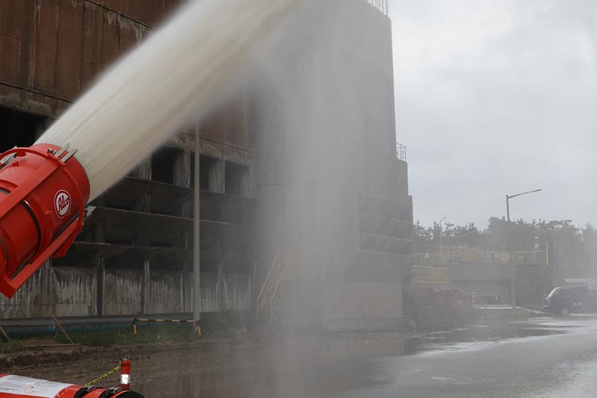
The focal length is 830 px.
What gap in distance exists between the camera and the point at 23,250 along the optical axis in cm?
462

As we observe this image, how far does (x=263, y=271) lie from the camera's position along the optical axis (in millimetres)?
32681

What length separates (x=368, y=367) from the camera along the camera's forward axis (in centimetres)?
1792

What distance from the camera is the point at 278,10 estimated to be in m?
8.49

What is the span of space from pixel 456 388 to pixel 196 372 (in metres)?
5.21

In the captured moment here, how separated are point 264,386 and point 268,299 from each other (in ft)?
57.8

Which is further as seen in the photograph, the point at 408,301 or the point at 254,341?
the point at 408,301

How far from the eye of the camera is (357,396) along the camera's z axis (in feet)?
43.3

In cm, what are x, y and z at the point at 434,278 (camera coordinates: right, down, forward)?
(880, 507, 5638)

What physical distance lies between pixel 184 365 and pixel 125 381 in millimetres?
12753

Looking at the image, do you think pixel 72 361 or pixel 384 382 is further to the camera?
pixel 72 361

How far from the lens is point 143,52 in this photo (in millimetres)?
6441

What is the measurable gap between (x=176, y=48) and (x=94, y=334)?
17.1 m

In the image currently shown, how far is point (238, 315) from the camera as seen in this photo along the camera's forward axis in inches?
1181

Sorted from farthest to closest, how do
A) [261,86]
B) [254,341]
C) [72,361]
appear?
[261,86], [254,341], [72,361]

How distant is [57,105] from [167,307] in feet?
26.9

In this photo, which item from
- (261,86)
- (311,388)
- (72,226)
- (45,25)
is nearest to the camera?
(72,226)

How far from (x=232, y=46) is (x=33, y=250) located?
317cm

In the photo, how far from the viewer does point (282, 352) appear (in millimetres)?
22393

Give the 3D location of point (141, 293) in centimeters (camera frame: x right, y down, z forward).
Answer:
(-496, 293, 2607)

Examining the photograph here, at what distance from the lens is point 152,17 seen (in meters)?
26.3

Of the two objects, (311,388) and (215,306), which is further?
(215,306)

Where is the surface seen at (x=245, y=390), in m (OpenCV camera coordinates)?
(-0.91, 3.09, 13.93)
